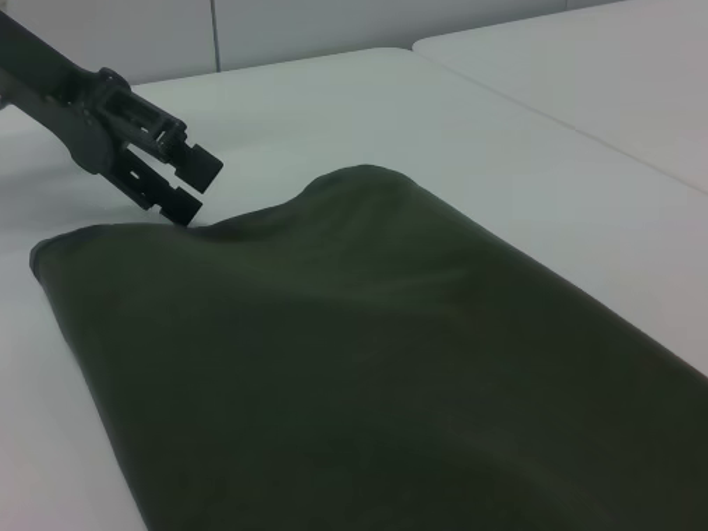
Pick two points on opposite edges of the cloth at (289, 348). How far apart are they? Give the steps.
Physical size ≈ 26.7 cm
Edge pixels: (71, 348), (665, 348)
Apparent size = 665 − 71 = 594 px
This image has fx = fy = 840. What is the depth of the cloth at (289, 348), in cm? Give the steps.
Distance = focal length × physical size / apparent size = 840 × 26.7 / 594 = 37.8 cm
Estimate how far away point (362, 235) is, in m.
0.48
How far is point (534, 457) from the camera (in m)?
0.32
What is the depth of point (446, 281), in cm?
42.8
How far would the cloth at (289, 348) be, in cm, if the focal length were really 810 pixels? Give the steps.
Distance = focal length × physical size / apparent size = 810 × 26.7 / 594 = 36.4 cm
